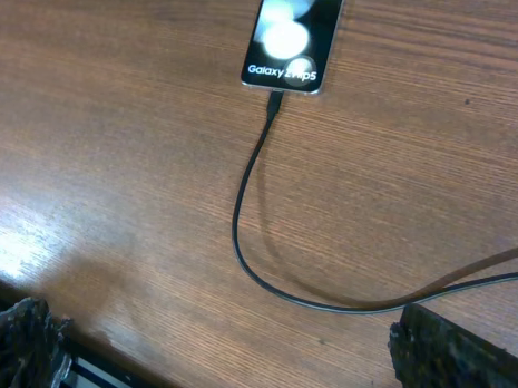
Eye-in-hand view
<question>how much sideways and how much vertical for the gripper to target the phone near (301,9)
(Unit: inches)</question>
<answer>2 in right and 3 in up</answer>
<question>With 5 in more along my pointing direction, would I still be short of the phone?</question>
<answer>yes</answer>
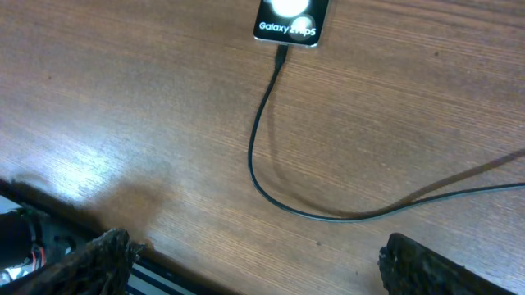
<question>how much sideways and how much vertical for the gripper to target the phone
(Unit: inches)</question>
<answer>1 in right and 3 in up</answer>
<question>With 5 in more along my pointing direction, would I still be short of the phone?</question>
<answer>yes</answer>
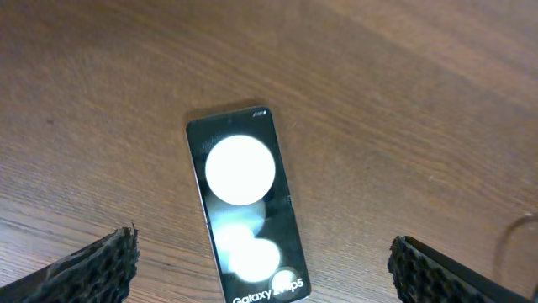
<question>With 8.1 in more along my pointing direction, would I still be short of the phone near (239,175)?</question>
<answer>no</answer>
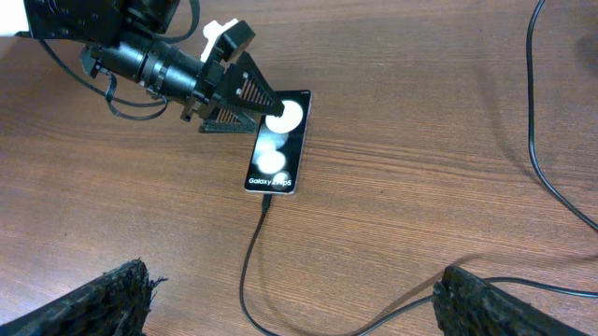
<question>With 15 in more along my pointing direction, would I still be short of the phone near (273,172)?</question>
<answer>no</answer>
